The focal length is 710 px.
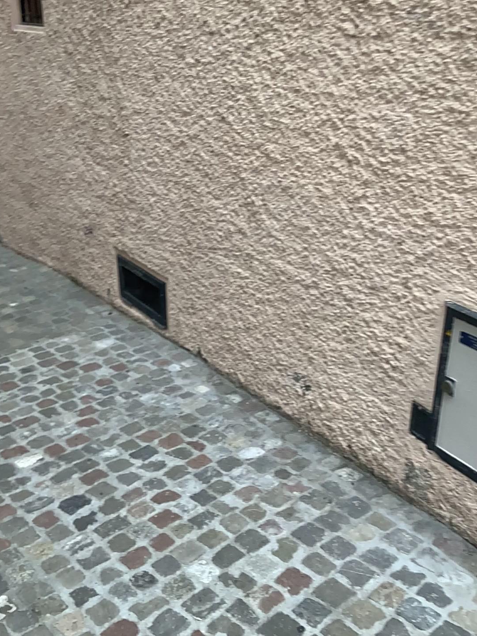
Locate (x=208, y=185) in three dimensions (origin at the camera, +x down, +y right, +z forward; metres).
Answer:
(-0.60, -0.13, 3.18)

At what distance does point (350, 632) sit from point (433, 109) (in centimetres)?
149

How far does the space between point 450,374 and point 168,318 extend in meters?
1.85

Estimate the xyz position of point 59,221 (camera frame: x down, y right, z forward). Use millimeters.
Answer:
(-615, -1147, 4551)

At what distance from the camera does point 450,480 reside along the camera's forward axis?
2.31 metres

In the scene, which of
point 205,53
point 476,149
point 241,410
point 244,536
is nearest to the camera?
point 476,149

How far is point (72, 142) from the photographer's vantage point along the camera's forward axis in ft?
13.6

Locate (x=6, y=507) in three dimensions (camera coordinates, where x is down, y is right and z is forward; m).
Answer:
(0.67, -0.82, 2.53)

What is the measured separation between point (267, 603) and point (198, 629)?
0.22 metres

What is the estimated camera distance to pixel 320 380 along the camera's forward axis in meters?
2.84

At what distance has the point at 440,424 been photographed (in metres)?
2.27

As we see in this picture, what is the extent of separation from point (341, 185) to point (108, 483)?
4.53 feet

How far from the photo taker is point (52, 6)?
3.87 m

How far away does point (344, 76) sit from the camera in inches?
91.1

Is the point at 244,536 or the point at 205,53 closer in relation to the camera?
the point at 244,536

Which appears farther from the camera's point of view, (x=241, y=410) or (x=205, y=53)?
(x=241, y=410)

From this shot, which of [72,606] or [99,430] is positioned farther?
[99,430]

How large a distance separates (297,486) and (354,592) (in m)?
0.57

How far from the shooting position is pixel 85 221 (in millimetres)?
4291

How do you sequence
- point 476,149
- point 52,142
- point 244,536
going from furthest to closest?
1. point 52,142
2. point 244,536
3. point 476,149

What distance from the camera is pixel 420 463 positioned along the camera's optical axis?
241cm

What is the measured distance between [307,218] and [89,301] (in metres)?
2.25

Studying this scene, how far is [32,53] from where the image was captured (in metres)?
4.32
